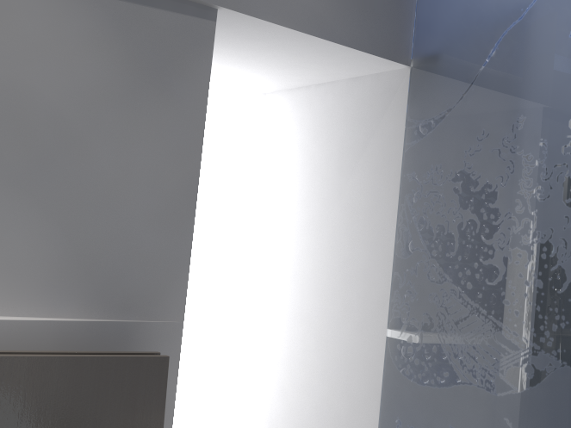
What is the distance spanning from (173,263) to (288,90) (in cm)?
161

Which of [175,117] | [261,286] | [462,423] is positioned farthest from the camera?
[261,286]

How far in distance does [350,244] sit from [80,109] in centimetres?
148

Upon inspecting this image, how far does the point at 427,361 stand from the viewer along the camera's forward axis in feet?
9.73

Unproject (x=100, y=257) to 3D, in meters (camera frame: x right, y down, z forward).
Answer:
(-0.59, 0.14, 2.43)

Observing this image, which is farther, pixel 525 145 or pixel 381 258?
pixel 381 258

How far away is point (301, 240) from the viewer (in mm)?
3704

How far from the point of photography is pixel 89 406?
2.18 m

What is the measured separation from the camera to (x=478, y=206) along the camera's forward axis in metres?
2.85

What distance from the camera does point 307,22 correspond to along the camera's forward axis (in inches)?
113

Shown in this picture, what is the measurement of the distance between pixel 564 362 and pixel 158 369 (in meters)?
1.30

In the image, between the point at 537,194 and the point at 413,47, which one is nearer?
the point at 537,194

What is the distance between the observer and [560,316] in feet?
8.33

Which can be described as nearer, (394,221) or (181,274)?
(181,274)

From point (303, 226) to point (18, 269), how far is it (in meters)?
1.69

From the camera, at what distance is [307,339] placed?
359 centimetres

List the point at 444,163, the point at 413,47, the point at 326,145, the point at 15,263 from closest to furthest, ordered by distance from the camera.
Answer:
the point at 15,263 < the point at 444,163 < the point at 413,47 < the point at 326,145

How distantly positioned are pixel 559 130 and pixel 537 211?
0.28 metres

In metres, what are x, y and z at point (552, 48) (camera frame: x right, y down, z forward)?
(0.92, -0.57, 2.66)

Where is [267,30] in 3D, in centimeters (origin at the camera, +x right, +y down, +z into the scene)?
(-7, -70, 288)

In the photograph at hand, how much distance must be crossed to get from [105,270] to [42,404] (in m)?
0.49

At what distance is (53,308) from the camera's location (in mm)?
2340

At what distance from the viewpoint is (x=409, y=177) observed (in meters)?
3.14
